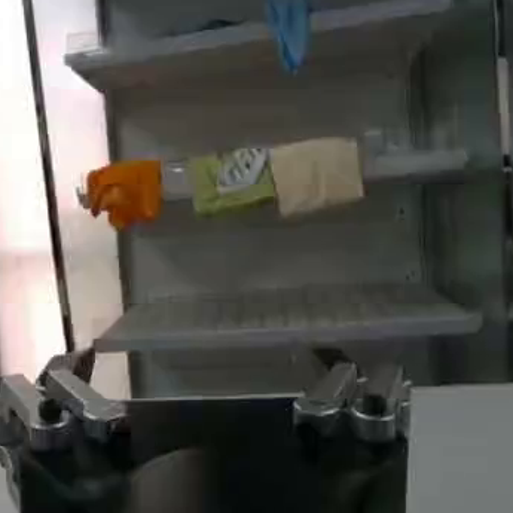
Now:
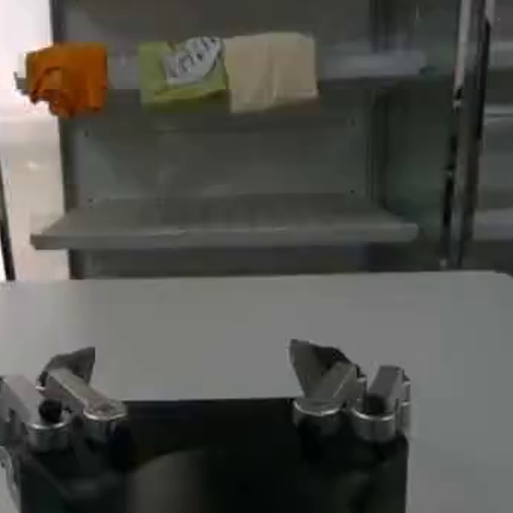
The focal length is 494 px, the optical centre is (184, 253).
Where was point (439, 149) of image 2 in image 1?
[494, 240]
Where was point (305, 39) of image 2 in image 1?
[348, 144]
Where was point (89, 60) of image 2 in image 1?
[145, 175]
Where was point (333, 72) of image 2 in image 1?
[378, 170]
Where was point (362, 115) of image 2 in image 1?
[410, 203]
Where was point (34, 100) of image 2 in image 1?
[95, 213]
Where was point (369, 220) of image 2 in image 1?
[429, 312]
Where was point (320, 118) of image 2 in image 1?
[368, 209]
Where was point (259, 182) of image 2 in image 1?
[312, 273]
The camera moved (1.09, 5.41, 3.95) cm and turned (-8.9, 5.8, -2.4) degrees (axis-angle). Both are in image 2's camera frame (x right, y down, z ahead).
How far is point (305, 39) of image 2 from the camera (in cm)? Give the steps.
Same point in image 1: (348, 144)
Lens distortion: small
With the camera's turn undone = (348, 144) rotated by (8.9, -5.8, 2.4) degrees = (306, 71)
Parallax in y = 71 - 39 = 32 px
Pixels from centre = 71 - 253 = -182 px
Depth = (focal length * move down - pixels from centre * move ahead) / parallax = (494 * 5.41 - (-182) * 3.95) / 32 = (2672.54 - (-718.9)) / 32 = 3391.44 / 32 = 106.0 cm
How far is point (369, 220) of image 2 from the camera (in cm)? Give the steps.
Same point in image 1: (429, 312)
Lens distortion: small
With the camera's turn undone = (429, 312) rotated by (8.9, -5.8, 2.4) degrees = (367, 243)
Parallax in y = 243 - 220 = 23 px
Pixels from centre = 243 - 253 = -10 px
Depth = (focal length * move down - pixels from centre * move ahead) / parallax = (494 * 5.41 - (-10) * 3.95) / 23 = (2672.54 - (-39.5)) / 23 = 2712.04 / 23 = 117.9 cm
